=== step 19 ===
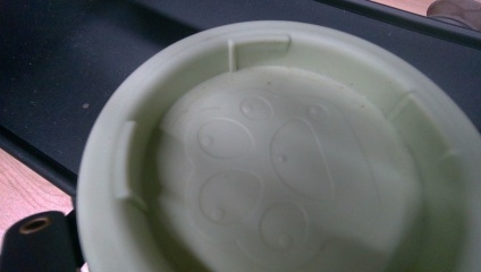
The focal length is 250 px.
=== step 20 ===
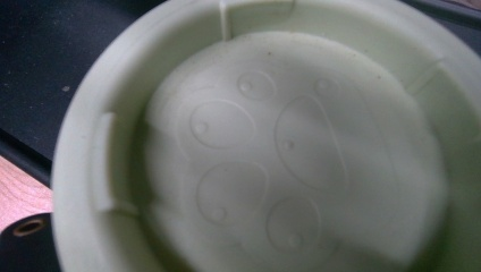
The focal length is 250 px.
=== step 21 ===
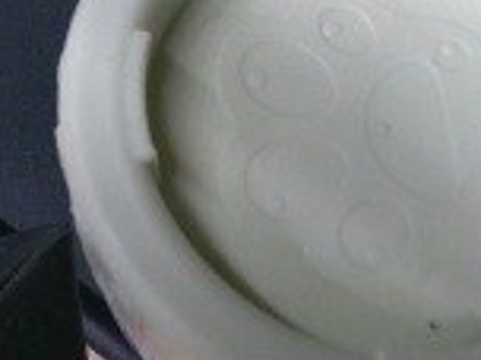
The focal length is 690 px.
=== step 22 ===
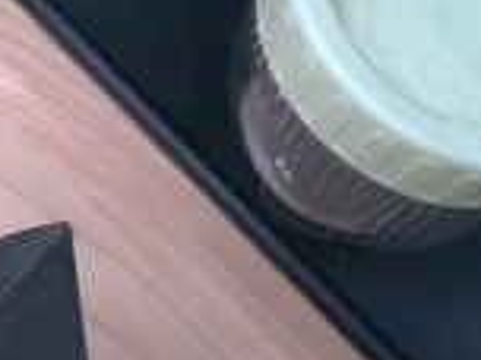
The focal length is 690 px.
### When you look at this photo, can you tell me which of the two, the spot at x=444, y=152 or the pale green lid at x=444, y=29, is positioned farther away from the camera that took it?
pale green lid at x=444, y=29

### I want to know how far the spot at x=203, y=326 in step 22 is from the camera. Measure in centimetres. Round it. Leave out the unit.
19

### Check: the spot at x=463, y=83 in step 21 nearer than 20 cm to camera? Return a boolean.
True

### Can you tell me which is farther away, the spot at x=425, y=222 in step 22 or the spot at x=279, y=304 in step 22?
spot at x=279, y=304 in step 22

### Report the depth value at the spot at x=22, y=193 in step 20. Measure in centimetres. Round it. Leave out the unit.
13

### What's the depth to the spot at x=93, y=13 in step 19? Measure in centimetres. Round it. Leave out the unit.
18

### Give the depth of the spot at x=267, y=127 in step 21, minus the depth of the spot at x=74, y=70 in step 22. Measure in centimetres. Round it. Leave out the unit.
-12

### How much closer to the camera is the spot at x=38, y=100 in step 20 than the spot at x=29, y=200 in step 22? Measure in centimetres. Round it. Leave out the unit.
6

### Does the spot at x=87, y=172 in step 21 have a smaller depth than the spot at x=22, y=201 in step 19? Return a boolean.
True

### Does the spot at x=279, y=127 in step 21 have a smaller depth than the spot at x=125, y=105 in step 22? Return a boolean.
True

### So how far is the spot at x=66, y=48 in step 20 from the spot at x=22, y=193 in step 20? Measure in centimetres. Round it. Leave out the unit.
8

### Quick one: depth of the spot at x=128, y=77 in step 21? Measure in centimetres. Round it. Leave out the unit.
8

